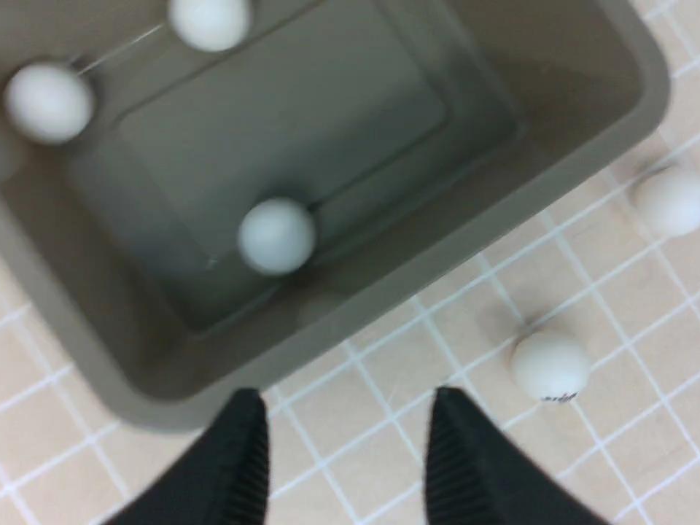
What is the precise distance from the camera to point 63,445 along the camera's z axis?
13.63 inches

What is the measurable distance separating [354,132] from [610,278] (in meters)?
0.174

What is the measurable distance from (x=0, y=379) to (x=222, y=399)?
150mm

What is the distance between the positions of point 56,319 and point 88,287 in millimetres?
31

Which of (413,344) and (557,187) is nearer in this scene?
(557,187)

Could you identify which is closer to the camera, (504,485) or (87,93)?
(504,485)

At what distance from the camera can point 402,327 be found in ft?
1.229

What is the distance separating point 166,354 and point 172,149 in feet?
0.378

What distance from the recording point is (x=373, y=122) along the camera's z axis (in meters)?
0.381

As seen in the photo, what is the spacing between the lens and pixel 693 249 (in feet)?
1.316

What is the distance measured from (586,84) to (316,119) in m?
0.145

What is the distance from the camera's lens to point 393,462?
36.7cm

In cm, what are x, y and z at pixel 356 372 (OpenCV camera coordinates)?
(0.3, 6.2, 36.9)

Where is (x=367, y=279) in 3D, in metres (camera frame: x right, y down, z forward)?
(0.008, 0.008, 0.296)

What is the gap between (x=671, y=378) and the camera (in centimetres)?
39.2

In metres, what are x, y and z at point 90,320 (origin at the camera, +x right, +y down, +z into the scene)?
(-0.110, 0.025, 0.276)

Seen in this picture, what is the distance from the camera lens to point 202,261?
1.185ft

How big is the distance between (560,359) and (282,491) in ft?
0.541

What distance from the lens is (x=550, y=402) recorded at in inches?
14.99

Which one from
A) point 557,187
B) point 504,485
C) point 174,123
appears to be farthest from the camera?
point 174,123

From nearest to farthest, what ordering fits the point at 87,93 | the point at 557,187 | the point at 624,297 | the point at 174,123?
the point at 557,187 → the point at 87,93 → the point at 174,123 → the point at 624,297

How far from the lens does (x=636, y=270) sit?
395 millimetres
